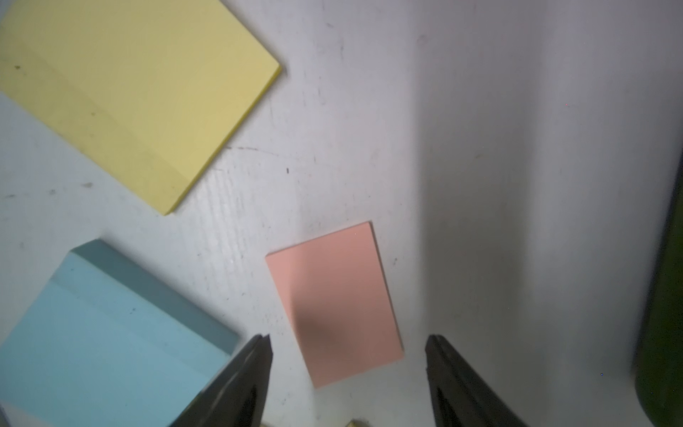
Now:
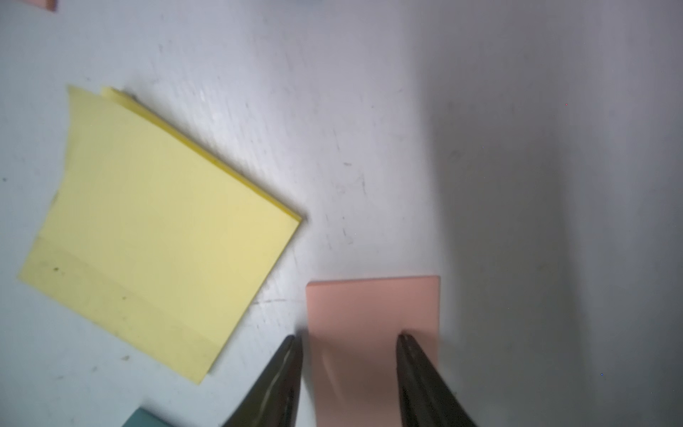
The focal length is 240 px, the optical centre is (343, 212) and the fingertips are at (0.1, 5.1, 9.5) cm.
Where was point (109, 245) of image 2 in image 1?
[82, 53]
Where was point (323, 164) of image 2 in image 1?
[307, 19]
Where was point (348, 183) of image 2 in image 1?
[328, 44]
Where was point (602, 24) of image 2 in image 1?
out of view
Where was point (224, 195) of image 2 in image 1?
[210, 25]
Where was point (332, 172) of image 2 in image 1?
[315, 29]
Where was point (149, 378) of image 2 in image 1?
[111, 210]
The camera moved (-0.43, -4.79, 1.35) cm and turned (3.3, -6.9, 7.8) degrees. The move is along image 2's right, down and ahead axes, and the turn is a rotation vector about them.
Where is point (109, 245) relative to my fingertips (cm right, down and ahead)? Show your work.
Match in image 1: (82, 53)
Lens distortion: small, but non-square pixels can throw off triangulation
Depth by eye ≈ 9.0 cm
Right of the camera = (x - centre x) · depth / focal length = (109 - 343) · 9.0 / 240 = -8.8 cm
Down from the camera = (y - centre y) · depth / focal length = (245 - 212) · 9.0 / 240 = 1.2 cm
From the fingertips = (right, down, depth) - fingertips = (-8.8, 1.2, 9.0) - (0.1, 5.1, 9.5) = (-8.9, -3.9, -0.5) cm
Between the fingers? no
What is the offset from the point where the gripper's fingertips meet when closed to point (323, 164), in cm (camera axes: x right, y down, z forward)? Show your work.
Match in image 1: (307, 19)
Lens distortion: small, but non-square pixels can throw off triangulation
Depth by eye ≈ 8.8 cm
Right of the camera ≈ -0.7 cm
Down from the camera ≈ -1.6 cm
From the fingertips = (right, down, depth) - fingertips = (-0.7, -1.6, 8.8) - (0.1, 5.1, 9.5) = (-0.8, -6.7, -0.7) cm
Between the fingers? no
